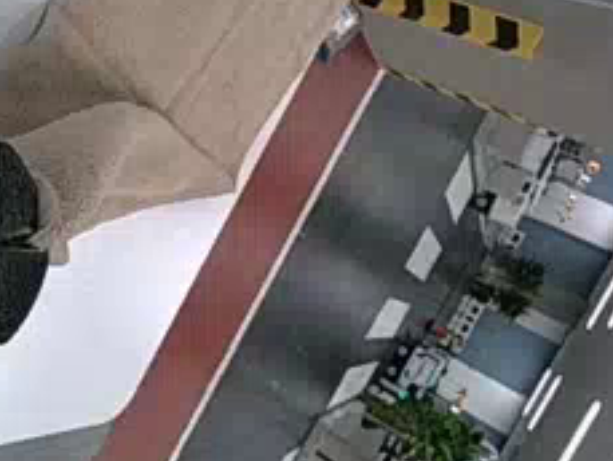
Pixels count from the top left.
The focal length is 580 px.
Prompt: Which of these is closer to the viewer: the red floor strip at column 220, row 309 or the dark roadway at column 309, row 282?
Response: The red floor strip.

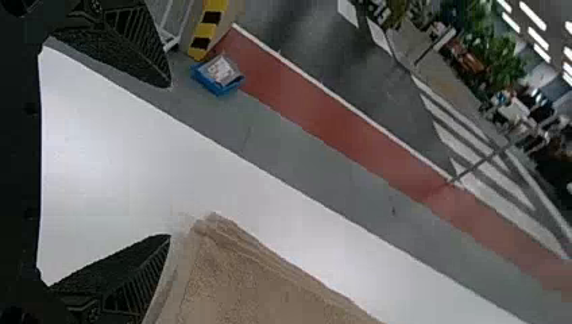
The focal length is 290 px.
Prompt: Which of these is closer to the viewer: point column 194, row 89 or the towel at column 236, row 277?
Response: The towel at column 236, row 277.

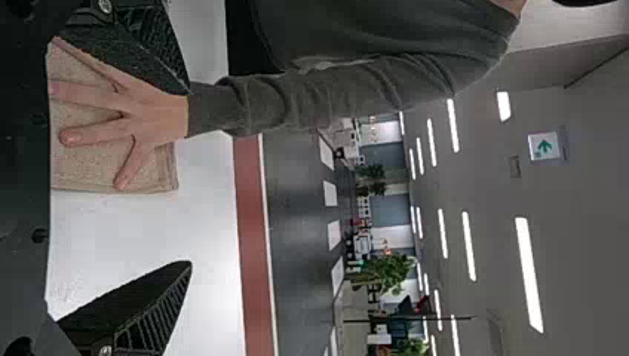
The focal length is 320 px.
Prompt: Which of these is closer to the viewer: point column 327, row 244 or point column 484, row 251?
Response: Point column 484, row 251.

